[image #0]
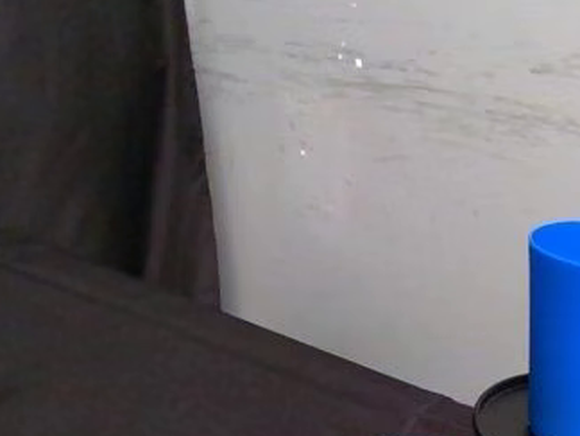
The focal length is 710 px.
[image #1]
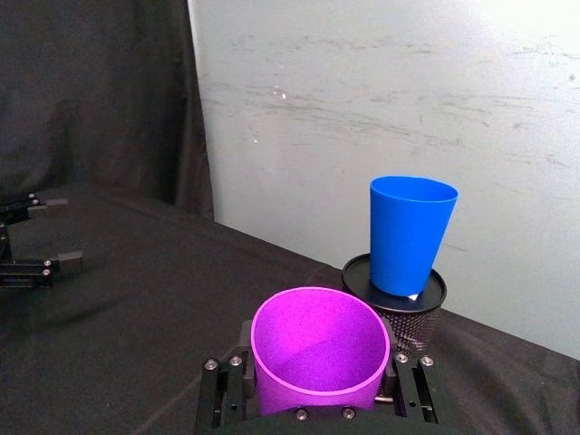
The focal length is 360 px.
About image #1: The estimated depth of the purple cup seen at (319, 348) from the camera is 168 millimeters.
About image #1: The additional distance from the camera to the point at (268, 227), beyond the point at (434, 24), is 394 millimeters.
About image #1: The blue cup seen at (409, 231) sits 249 millimeters from the camera.
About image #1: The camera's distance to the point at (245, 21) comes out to 791 millimeters.
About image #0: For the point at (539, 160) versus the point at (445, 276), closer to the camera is the point at (539, 160).
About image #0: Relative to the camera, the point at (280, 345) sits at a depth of 559 millimeters.
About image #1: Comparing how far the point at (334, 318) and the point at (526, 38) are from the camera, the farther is the point at (526, 38).
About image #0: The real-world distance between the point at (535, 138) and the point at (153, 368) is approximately 419 millimeters.
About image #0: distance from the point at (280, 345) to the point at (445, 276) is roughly 301 millimeters
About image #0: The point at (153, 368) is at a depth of 528 millimeters.
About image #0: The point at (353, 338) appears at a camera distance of 921 millimeters.
